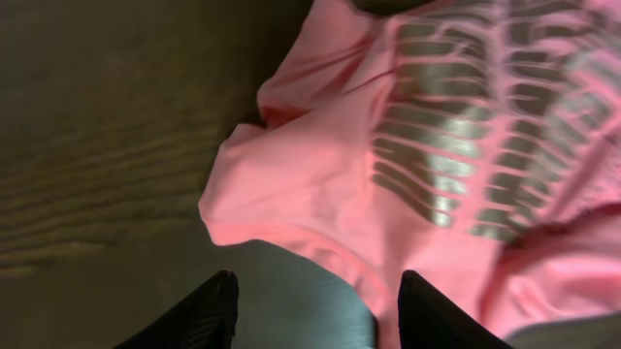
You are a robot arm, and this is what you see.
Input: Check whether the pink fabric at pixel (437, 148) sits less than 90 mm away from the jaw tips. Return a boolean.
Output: False
